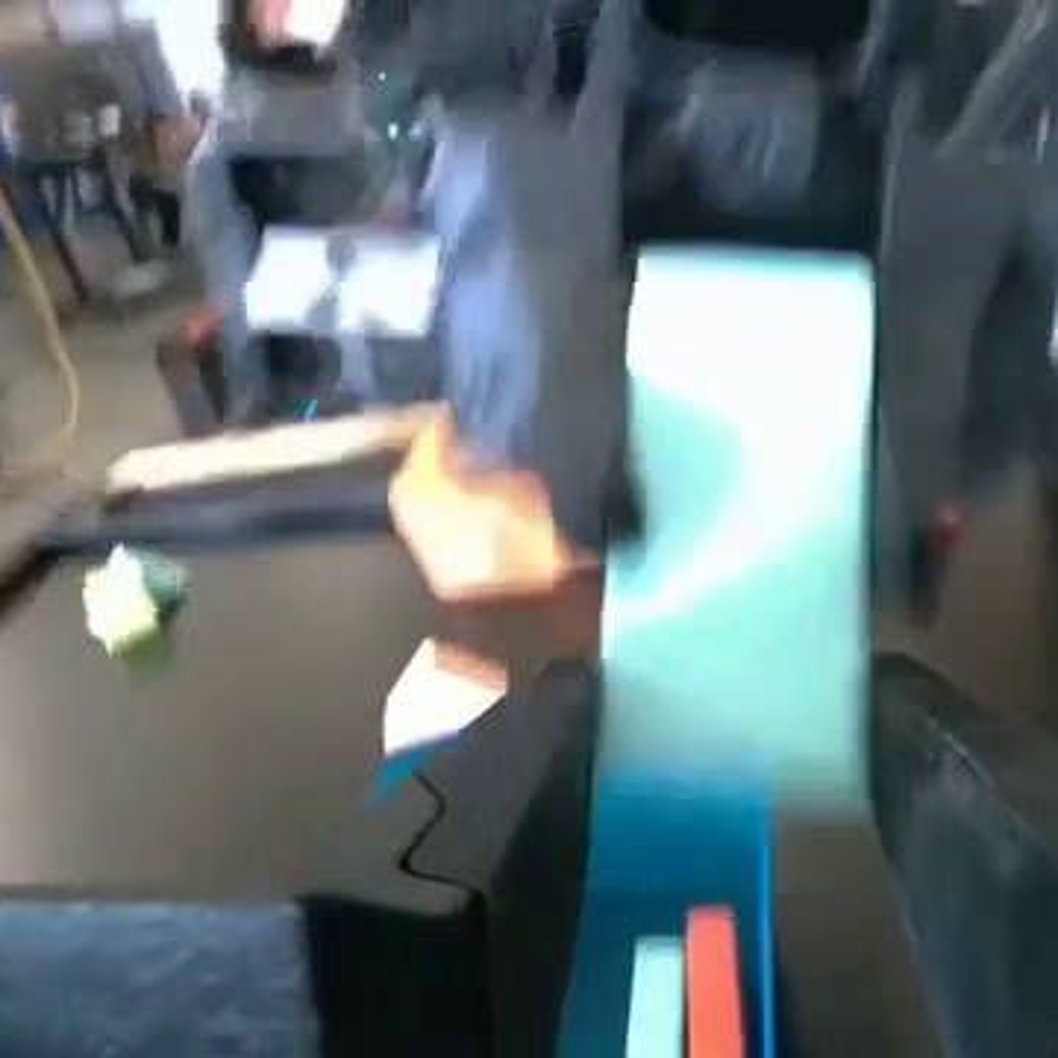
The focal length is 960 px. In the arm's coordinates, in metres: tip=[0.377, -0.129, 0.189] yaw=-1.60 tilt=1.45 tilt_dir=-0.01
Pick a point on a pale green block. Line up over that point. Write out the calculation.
Pale green block: at (742, 530)
Where the gripper would land: (741, 703)
Offset right in the picture ≈ 0.003 m
Offset up in the picture ≈ 0.007 m
Picture right, in the arm's axes = (cos(yaw), sin(yaw)) = (cos(-1.60), sin(-1.60)) = (-0.029, -1.000)
Picture up, in the arm's axes = (-sin(yaw), cos(yaw)) = (1.000, -0.029)
Move = offset right × picture right + offset up × picture up = 0.003 × (-0.029, -1.000) + 0.007 × (1.000, -0.029) = (0.007, -0.003) m
New position = tip + move = (0.377, -0.129) + (0.007, -0.003) = (0.384, -0.132) m
Distance to move = √(0.007² + (-0.003)²) = 0.008 m
Already lined up (within 0.02 m)? 0.008 < 0.02, so yes
